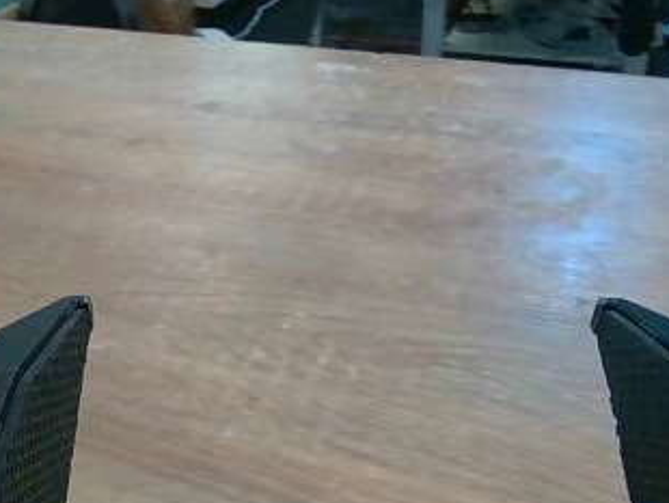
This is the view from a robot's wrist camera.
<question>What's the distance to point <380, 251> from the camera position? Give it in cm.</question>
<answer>approx. 41.3cm</answer>
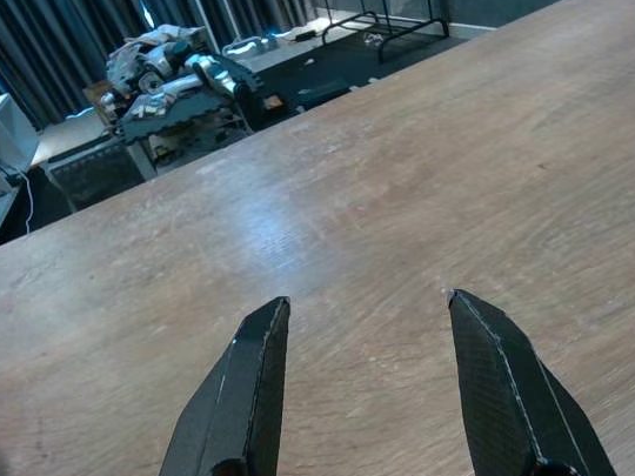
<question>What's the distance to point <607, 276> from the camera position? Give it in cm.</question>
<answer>approx. 21.2cm</answer>
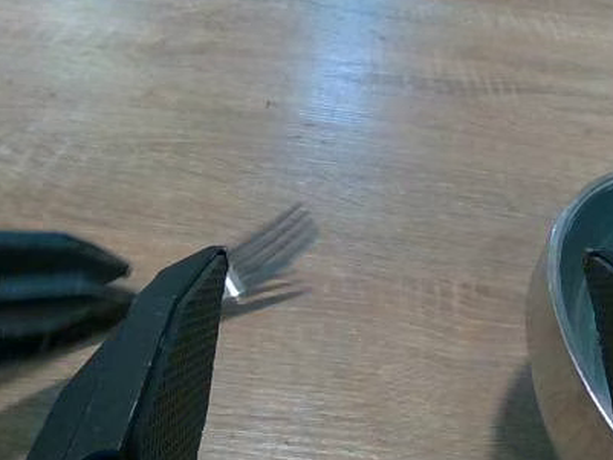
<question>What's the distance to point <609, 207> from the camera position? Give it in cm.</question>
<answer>approx. 19.0cm</answer>
